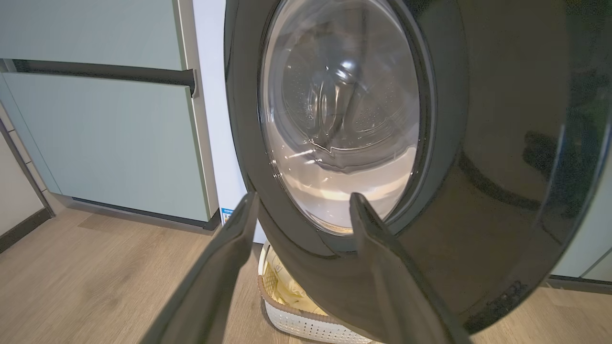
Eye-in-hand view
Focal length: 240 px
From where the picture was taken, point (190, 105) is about 0.50m away.
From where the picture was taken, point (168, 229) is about 0.77m away.
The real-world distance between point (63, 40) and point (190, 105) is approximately 0.29m.
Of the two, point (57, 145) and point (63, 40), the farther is point (57, 145).
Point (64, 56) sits 0.47m from the camera.
